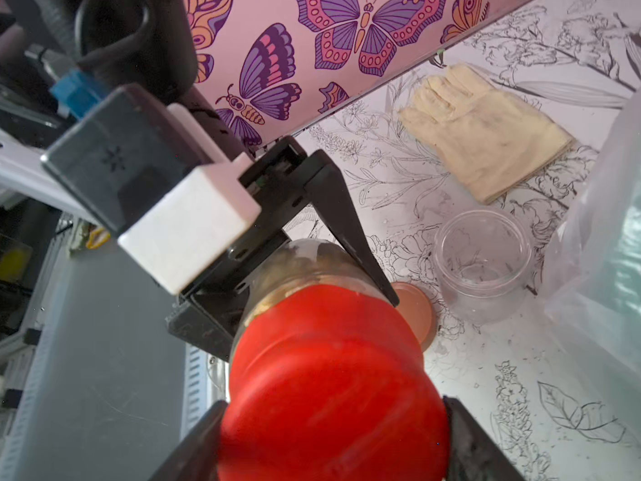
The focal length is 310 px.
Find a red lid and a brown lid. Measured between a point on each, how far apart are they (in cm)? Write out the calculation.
Red lid: at (334, 449), depth ~ 7.7 cm
Brown lid: at (416, 307), depth ~ 35.5 cm
Gap in the image plane ~ 9.7 cm
Depth gap = 35.5 - 7.7 = 27.8 cm
Distance = sqrt(gap in the image plane**2 + depth gap**2) = sqrt(9.7**2 + 27.8**2) = 29.4 cm
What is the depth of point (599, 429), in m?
0.26
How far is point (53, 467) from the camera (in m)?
0.47
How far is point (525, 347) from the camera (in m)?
0.31
